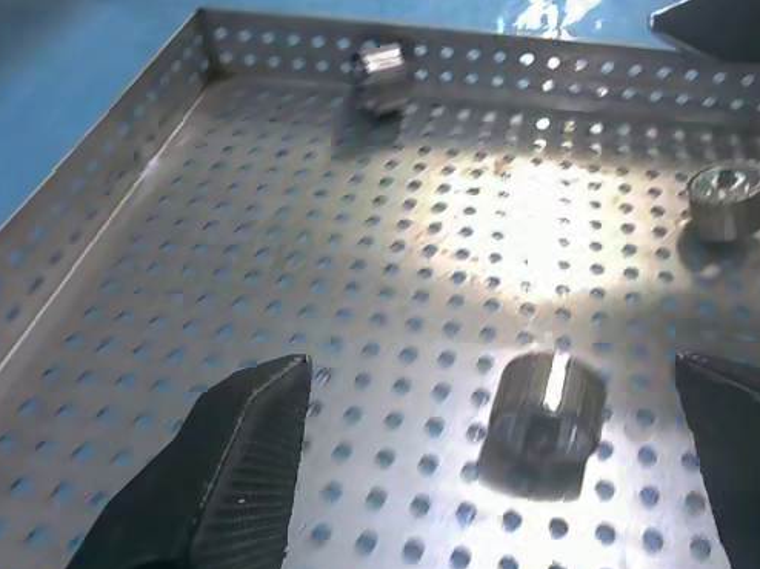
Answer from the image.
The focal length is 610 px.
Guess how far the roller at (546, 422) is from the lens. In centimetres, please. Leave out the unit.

18.5

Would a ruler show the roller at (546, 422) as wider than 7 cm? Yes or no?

no

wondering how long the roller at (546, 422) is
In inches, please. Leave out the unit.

1.9

